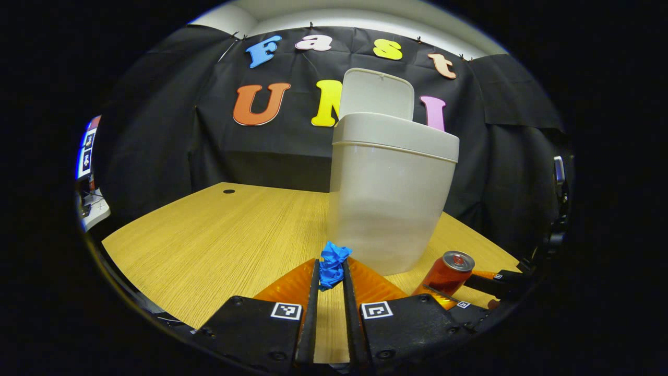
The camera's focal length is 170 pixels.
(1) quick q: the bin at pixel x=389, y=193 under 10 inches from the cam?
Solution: Yes
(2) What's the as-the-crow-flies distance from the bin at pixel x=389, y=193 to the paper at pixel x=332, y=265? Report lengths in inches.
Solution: The segment joining the bin at pixel x=389, y=193 and the paper at pixel x=332, y=265 has a length of 4.7 inches.
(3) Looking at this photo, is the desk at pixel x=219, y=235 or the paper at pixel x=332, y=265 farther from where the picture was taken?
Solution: Given the desk at pixel x=219, y=235 and the paper at pixel x=332, y=265, the farther one from the lens is the desk.
